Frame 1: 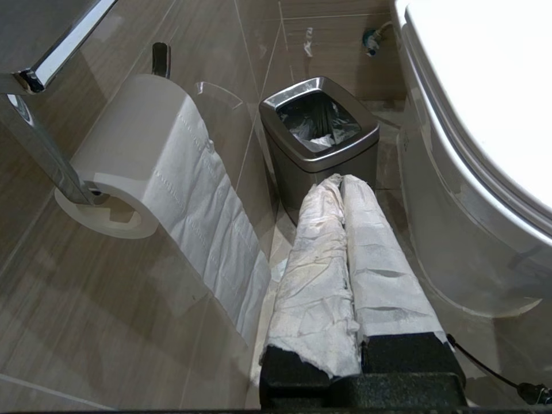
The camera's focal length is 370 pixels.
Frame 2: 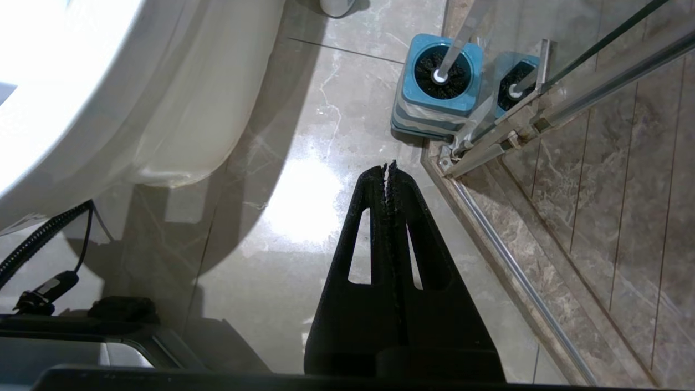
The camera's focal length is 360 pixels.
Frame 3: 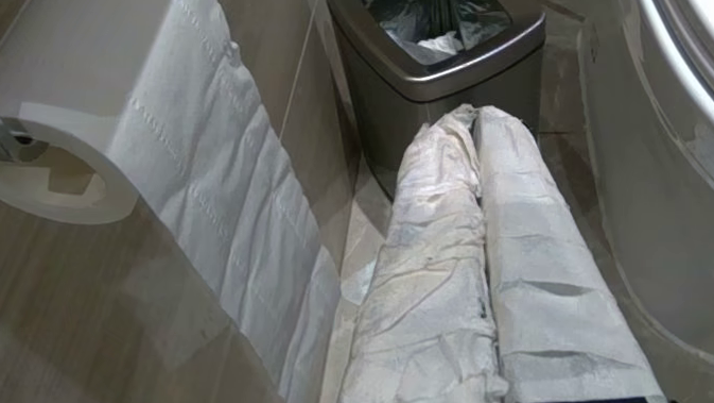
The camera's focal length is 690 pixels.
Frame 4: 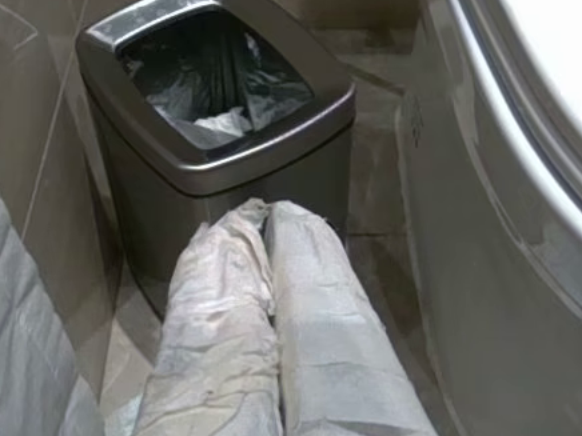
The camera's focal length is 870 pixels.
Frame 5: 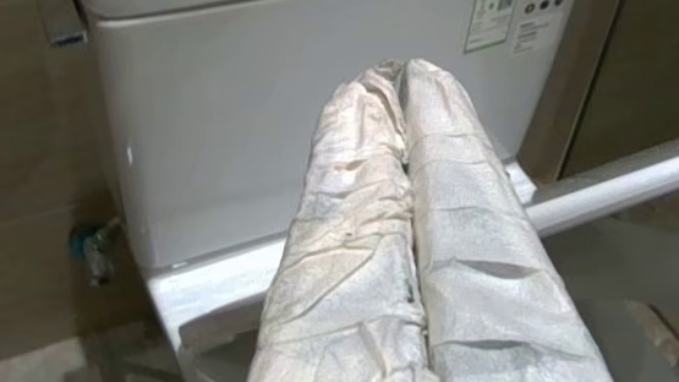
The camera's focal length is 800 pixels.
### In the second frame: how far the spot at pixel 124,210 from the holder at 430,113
49.4 cm.

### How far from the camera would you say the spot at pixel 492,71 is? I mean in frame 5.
71.7 cm.

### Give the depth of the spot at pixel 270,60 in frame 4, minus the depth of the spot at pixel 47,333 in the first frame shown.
51.2 cm.

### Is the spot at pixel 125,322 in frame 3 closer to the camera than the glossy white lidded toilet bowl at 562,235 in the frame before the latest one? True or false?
True.

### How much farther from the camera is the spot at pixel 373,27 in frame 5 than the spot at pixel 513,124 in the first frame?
20.2 cm.

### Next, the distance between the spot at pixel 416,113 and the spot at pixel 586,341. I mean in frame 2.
42.0 cm.

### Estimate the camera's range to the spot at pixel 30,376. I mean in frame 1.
25.7 cm.

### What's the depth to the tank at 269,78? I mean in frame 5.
60.2 cm.

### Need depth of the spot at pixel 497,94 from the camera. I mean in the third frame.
69.9 cm.

